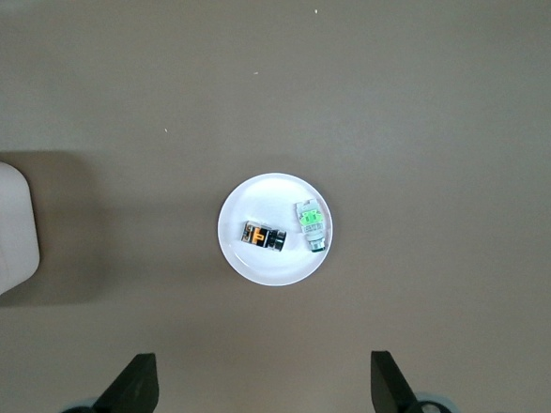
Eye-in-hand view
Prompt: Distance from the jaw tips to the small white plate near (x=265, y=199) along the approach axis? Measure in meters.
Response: Approx. 0.432 meters

